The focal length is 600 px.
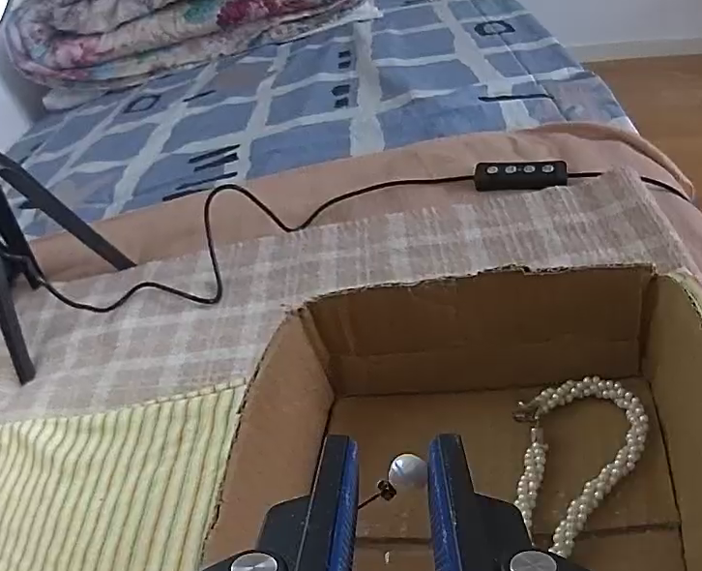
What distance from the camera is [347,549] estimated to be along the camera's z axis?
0.09 m

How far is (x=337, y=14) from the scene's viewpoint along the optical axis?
101.2cm

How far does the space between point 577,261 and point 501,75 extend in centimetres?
40.3

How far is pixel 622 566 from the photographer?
0.616ft

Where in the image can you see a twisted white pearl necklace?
(631,443)

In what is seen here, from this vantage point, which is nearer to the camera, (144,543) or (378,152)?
(144,543)

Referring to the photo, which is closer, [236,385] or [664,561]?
[664,561]

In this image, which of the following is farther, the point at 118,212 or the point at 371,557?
the point at 118,212

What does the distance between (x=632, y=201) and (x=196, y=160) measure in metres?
0.48

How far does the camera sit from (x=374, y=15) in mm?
1042

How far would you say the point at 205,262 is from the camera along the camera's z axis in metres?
0.44

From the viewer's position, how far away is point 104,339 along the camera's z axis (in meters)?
0.40

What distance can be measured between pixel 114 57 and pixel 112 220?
648 millimetres

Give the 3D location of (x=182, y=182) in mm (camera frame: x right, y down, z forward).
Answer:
(-183, -111, 619)

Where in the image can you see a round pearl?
[409,470]

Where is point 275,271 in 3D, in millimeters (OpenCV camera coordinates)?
(-52, -10, 409)

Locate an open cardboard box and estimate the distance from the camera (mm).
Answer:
(676,333), 215 mm

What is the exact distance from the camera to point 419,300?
0.842 feet

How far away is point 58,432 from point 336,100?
1.721ft

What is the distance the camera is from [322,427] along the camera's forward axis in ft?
0.90
